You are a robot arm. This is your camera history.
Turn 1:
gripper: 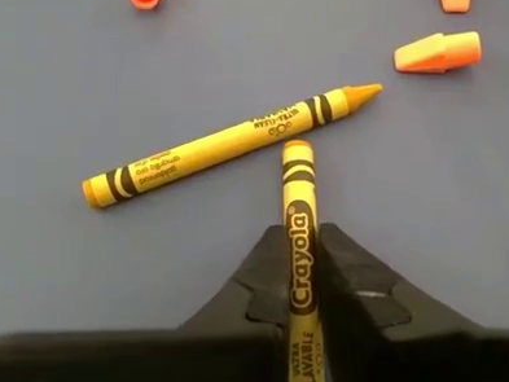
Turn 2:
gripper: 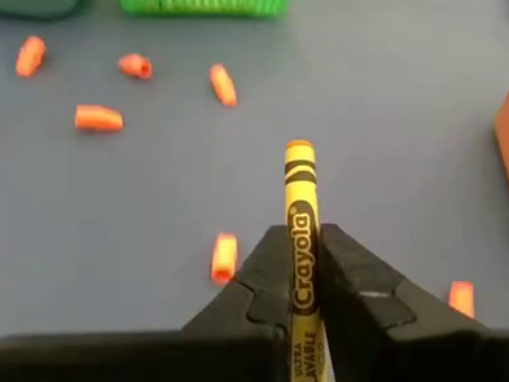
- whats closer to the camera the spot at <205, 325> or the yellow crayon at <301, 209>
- The spot at <205, 325>
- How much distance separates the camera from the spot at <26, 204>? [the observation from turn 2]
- Roughly 8.1 inches
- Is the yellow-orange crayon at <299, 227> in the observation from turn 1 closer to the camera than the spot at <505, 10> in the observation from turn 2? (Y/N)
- Y
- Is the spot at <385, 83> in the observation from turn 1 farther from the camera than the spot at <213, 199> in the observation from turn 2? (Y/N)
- N
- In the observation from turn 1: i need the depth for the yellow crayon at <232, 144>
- Roughly 4.7 inches
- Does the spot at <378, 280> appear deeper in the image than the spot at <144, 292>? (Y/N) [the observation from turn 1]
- N
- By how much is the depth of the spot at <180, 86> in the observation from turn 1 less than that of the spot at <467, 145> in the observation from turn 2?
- 5.5 inches
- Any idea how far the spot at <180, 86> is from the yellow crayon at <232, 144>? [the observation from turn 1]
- Roughly 1.3 inches
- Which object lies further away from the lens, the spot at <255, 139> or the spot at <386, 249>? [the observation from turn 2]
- The spot at <255, 139>
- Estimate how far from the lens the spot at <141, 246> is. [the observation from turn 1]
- Roughly 4.5 inches
